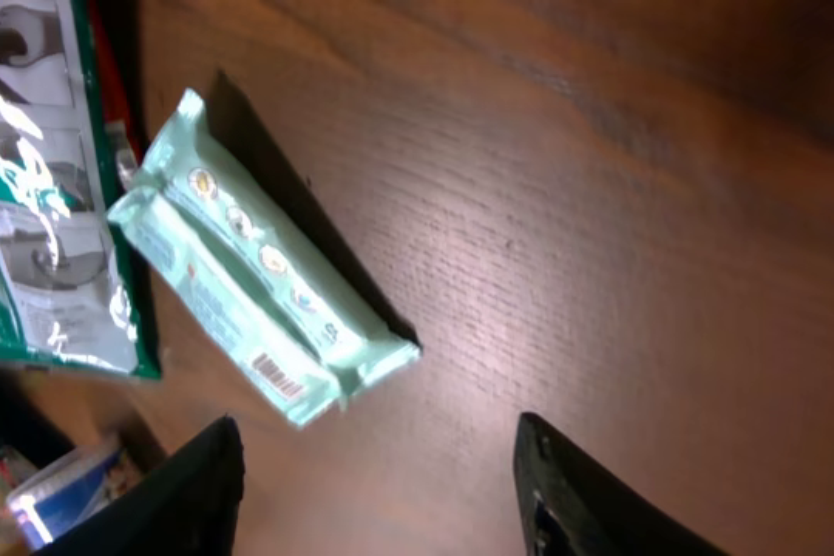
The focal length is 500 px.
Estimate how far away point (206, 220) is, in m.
0.195
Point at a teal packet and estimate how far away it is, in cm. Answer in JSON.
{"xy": [272, 301], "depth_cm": 20.1}
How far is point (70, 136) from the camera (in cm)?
19.9
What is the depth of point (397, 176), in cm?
17.0
